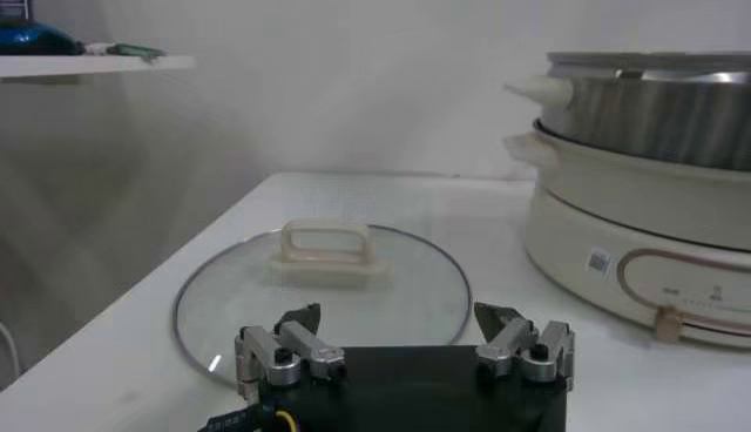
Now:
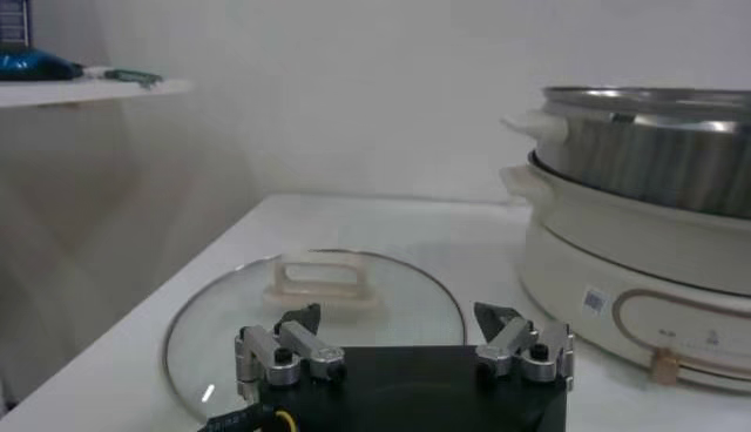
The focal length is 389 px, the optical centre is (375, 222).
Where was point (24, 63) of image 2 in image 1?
[25, 37]
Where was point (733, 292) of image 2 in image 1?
[739, 248]
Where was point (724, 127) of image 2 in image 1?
[734, 78]
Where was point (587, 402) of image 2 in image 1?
[590, 360]
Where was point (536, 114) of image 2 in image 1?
[541, 78]
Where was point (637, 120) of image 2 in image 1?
[645, 75]
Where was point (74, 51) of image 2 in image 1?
[77, 32]
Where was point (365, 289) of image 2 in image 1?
[370, 255]
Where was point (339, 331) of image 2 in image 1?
[344, 297]
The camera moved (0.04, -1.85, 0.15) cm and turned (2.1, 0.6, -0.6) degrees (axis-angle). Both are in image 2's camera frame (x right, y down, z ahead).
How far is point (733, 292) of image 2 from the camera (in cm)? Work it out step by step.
Match in image 1: (739, 248)
Lens distortion: small
Without the rotation = (739, 248) rotated by (-2.1, -0.6, 0.6) degrees = (732, 266)
Shift in y = 266 − 292 = -26 px
Pixels from centre = 266 − 222 = 44 px
Depth = (focal length × move down − pixels from centre × move ahead) ÷ shift = (389 × (-1.85) − 44 × 0.15) ÷ (-26) = (-719.65 − 6.6) ÷ (-26) = -726.25 ÷ (-26) = 27.9 cm
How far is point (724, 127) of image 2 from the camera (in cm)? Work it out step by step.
Match in image 1: (734, 78)
Lens distortion: small
Without the rotation = (734, 78) rotated by (-2.1, -0.6, 0.6) degrees = (724, 99)
Shift in y = 99 − 127 = -28 px
Pixels from centre = 99 − 222 = -123 px
Depth = (focal length × move down − pixels from centre × move ahead) ÷ shift = (389 × (-1.85) − (-123) × 0.15) ÷ (-28) = (-719.65 − (-18.45)) ÷ (-28) = -701.2 ÷ (-28) = 25.0 cm
